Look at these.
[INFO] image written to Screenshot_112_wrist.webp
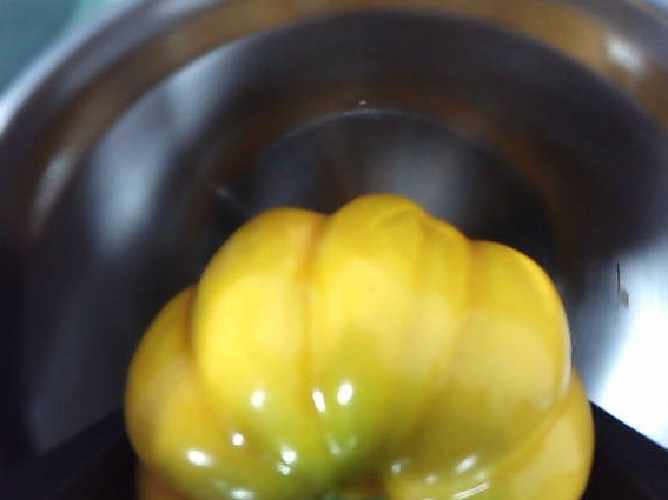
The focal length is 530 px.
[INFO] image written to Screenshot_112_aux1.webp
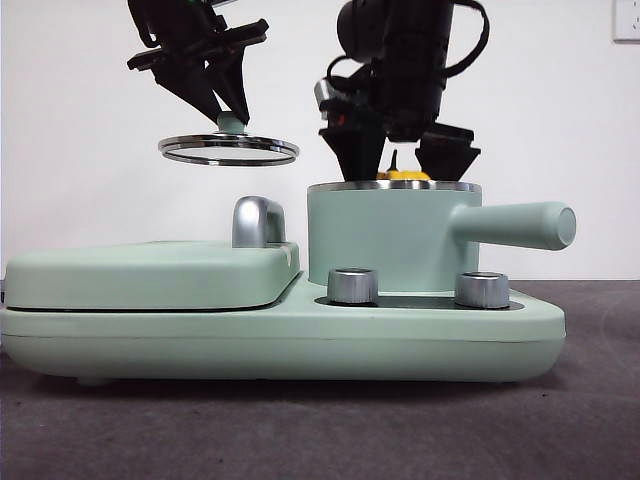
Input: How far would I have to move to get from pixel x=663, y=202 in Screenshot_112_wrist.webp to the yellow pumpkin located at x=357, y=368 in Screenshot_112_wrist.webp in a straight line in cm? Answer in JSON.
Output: {"value_cm": 10.8}
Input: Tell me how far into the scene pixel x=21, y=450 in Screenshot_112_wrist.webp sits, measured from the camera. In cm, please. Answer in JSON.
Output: {"value_cm": 12.0}
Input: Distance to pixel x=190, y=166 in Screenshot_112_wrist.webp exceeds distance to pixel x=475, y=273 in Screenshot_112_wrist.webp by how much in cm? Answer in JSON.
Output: {"value_cm": 6.8}
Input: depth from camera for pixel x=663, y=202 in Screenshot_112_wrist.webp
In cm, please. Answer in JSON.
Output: {"value_cm": 13.6}
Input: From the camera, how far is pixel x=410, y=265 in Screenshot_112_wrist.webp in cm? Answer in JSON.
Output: {"value_cm": 7.8}
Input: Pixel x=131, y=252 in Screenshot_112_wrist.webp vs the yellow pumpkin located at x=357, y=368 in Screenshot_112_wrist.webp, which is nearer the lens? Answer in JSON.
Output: {"value": "yellow pumpkin located at x=357, y=368 in Screenshot_112_wrist.webp"}
